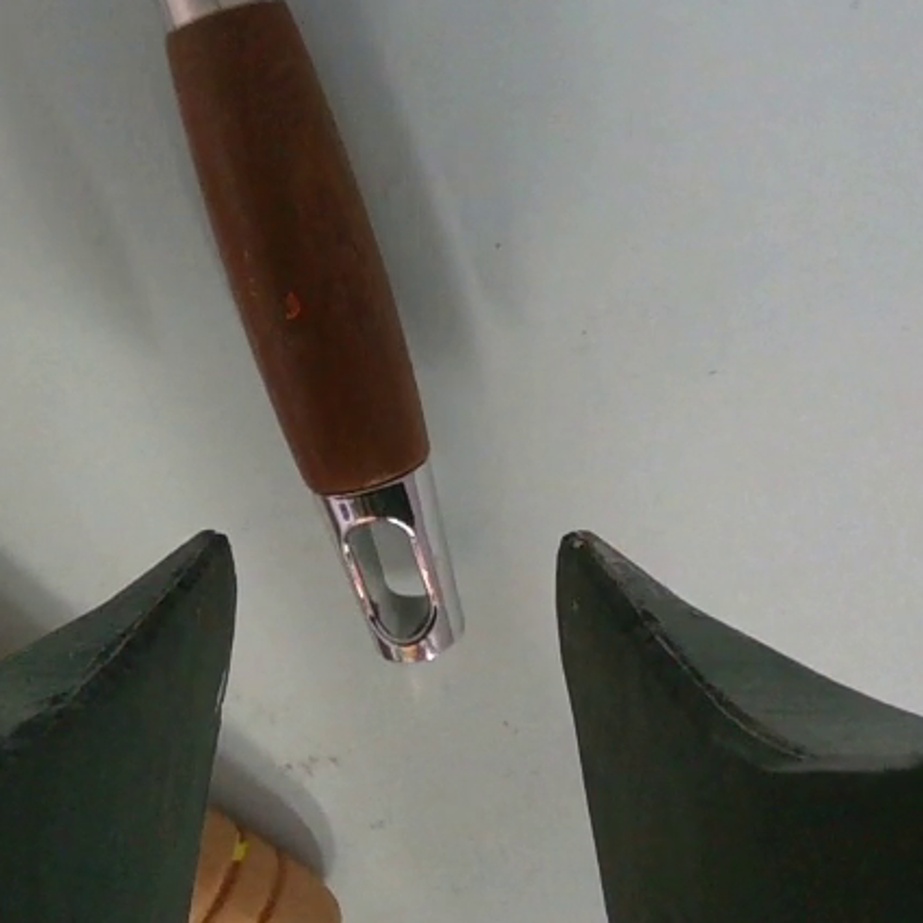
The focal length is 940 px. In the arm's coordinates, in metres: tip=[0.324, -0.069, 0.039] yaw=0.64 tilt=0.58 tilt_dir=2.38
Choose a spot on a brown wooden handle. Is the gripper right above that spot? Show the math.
Brown wooden handle: at (289, 218)
Going straight down, the gripper lands at: (402, 519)
Offset right in the picture ≈ -0.016 m
Offset up in the picture ≈ 0.052 m
Picture right, in the arm's axes = (cos(yaw), sin(yaw)) = (cos(0.64), sin(0.64)) = (0.802, 0.597)
Picture up, in the arm's axes = (-sin(yaw), cos(yaw)) = (-0.597, 0.802)
Move = offset right × picture right + offset up × picture up = -0.016 × (0.802, 0.597) + 0.052 × (-0.597, 0.802) = (-0.044, 0.032) m
Target = tip + move = (0.324, -0.069) + (-0.044, 0.032) = (0.280, -0.037) m
Length of the move = √((-0.044)² + 0.032²) = 0.054 m
Lined up (within 0.02 m)? 0.054 ≥ 0.02, so no
